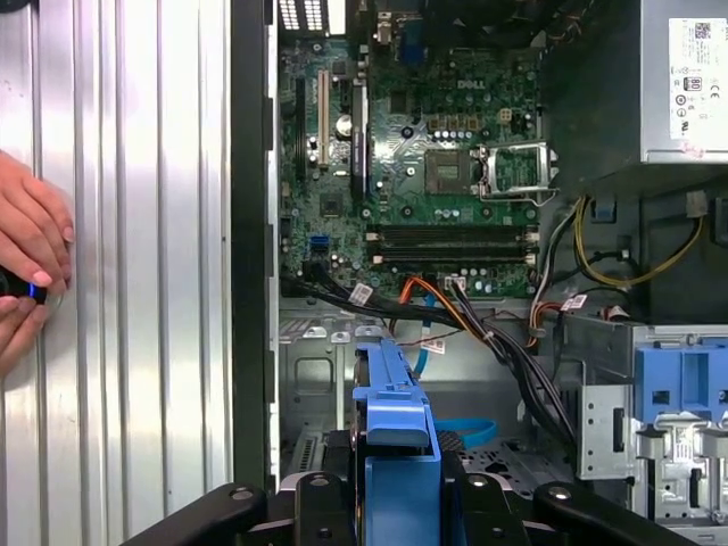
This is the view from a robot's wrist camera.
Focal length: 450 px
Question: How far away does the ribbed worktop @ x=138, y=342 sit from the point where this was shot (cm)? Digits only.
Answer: 44

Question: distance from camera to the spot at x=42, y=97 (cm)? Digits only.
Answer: 43

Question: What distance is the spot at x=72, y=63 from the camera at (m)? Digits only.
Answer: 0.43

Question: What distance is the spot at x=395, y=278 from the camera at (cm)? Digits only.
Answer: 42

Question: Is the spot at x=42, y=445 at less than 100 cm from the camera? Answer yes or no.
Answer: yes

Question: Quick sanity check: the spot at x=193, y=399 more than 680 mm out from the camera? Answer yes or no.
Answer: no

